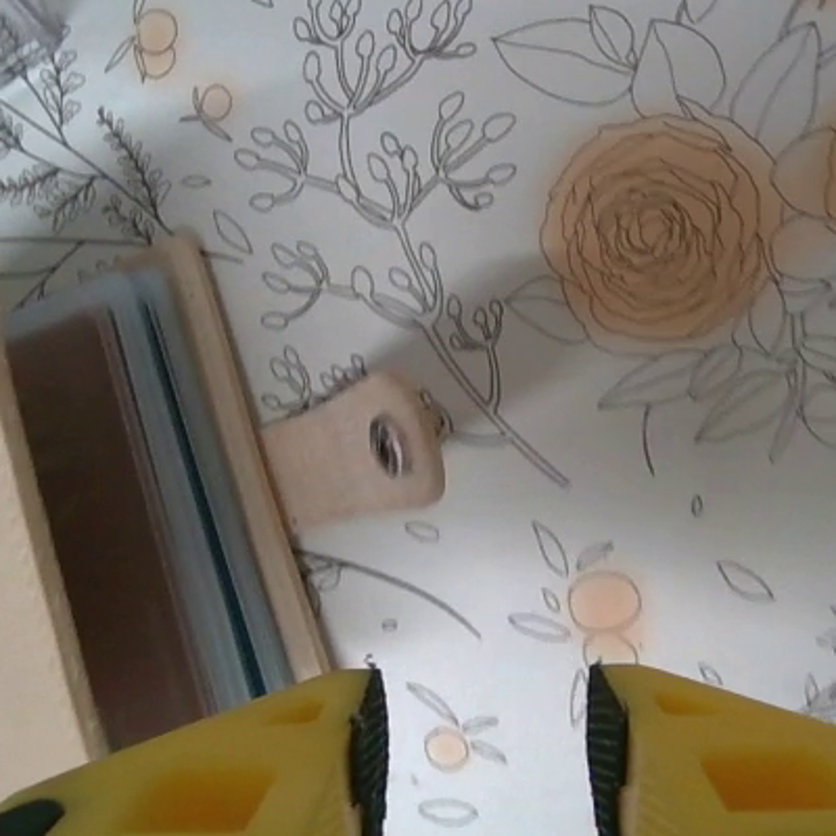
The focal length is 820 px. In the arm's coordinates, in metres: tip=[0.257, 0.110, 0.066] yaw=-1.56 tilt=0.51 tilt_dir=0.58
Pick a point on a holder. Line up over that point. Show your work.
Holder: pixel (3, 519)
Where the gripper would land: (573, 586)
Error right in the picture ≈ -0.072 m
Error up in the picture ≈ 0.018 m
Picture right, in the arm's axes = (cos(yaw), sin(yaw)) = (cos(-1.56), sin(-1.56)) = (0.011, -1.000)
Picture up, in the arm's axes = (-sin(yaw), cos(yaw)) = (1.000, 0.011)
Move = error right × picture right + error up × picture up = -0.072 × (0.011, -1.000) + 0.018 × (1.000, 0.011) = (0.017, 0.072) m
Goal = tip + move = (0.257, 0.110) + (0.017, 0.072) = (0.274, 0.182) m
Length of the move = √(0.017² + 0.072²) = 0.074 m
Lined up already (within 0.02 m)? 0.074 ≥ 0.02, so no
